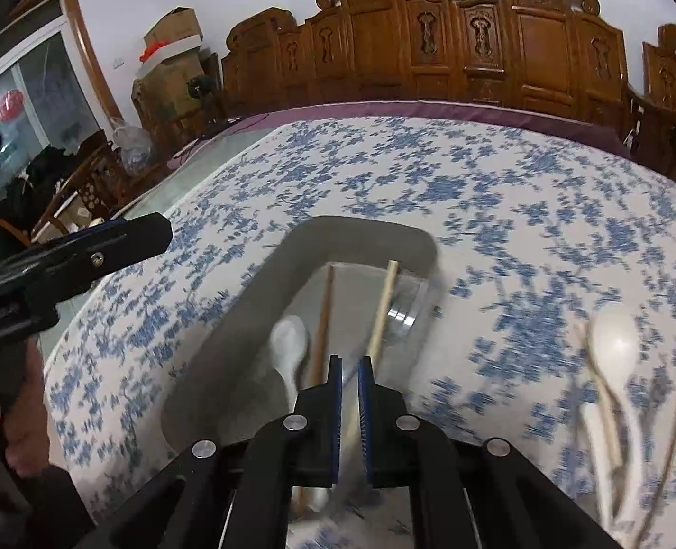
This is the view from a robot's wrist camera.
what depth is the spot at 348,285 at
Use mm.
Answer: Somewhere near 252 mm.
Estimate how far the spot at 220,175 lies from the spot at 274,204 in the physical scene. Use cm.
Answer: Estimated: 25.3 cm.
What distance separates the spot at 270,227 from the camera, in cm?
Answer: I'd estimate 34.5 cm.
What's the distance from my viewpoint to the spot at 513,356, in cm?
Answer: 17.3 cm from the camera.
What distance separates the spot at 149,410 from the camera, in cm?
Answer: The camera is 21.1 cm from the spot at 149,410.
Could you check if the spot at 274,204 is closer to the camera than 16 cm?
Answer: no
